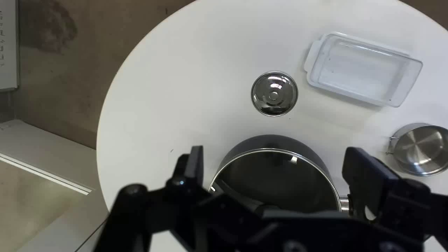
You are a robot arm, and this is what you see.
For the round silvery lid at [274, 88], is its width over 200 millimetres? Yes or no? No.
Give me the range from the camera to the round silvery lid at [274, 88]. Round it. About 21 inches.
